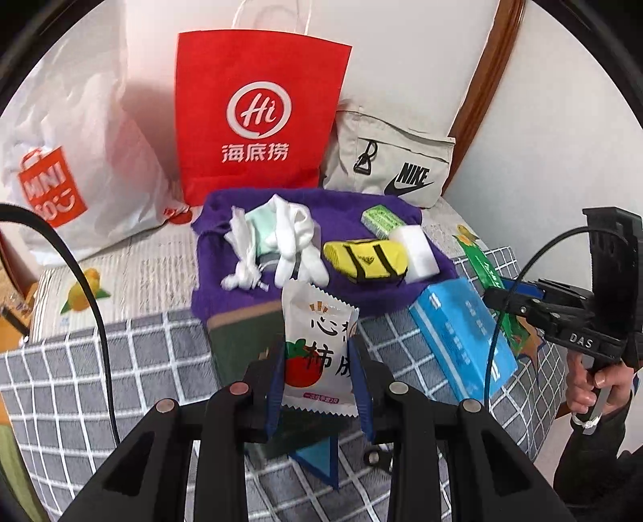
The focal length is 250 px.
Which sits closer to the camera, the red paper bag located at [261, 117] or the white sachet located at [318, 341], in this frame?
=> the white sachet
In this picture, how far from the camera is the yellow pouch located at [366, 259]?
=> I'd estimate 32.2 centimetres.
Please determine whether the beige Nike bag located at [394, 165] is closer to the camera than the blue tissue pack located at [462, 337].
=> No.
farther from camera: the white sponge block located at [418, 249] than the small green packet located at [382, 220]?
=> No.
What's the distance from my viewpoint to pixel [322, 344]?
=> Close to 11.2 centimetres.
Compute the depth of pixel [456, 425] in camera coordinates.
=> I'd say 6.0 centimetres.
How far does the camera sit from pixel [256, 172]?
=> I'd say 33.9 centimetres.
